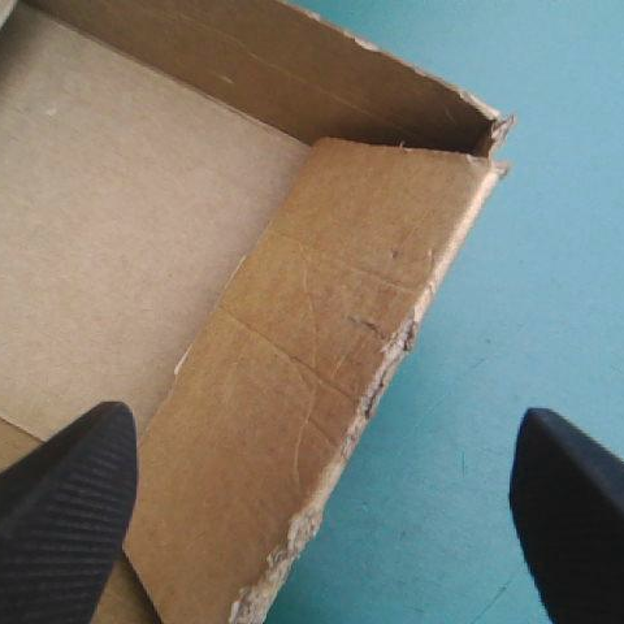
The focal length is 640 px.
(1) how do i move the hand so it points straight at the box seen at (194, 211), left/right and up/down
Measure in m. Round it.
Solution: 0.06 metres left, 0.00 metres up
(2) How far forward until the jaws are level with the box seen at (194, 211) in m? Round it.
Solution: 0.18 metres
